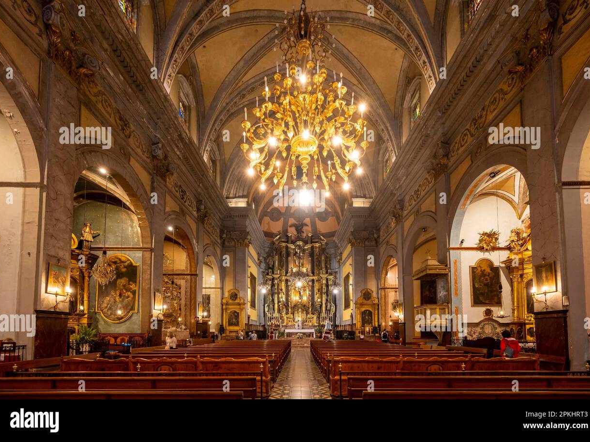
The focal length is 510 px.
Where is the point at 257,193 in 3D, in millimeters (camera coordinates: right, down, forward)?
(-2322, -1697, 31707)

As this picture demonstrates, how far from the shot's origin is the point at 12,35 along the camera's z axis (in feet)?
23.5

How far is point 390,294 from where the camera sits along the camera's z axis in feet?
78.7

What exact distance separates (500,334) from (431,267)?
273 centimetres

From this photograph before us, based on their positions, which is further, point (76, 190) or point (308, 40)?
point (76, 190)

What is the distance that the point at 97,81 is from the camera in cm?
1008

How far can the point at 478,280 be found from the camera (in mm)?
16313

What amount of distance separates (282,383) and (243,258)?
54.8 feet

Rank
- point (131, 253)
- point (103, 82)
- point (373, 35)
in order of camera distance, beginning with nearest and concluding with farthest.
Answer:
point (103, 82) → point (131, 253) → point (373, 35)

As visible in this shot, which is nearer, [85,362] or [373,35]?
[85,362]

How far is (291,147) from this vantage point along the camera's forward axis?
10.4 m

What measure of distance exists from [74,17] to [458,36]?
8.62 m

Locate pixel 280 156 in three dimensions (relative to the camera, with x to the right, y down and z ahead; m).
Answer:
(-0.76, -3.30, 26.04)

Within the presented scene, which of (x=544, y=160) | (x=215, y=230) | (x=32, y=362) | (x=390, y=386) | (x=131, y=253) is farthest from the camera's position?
(x=215, y=230)

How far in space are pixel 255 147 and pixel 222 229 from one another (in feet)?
50.8

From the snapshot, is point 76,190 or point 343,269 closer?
point 76,190

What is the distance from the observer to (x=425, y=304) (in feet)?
58.0

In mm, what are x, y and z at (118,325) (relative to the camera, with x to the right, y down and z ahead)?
(-4639, 2743, 13491)

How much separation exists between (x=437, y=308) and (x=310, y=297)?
20.0m

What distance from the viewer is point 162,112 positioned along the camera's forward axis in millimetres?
13834

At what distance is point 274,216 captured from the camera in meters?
37.0

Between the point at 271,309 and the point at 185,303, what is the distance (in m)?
16.6

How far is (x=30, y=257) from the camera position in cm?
770
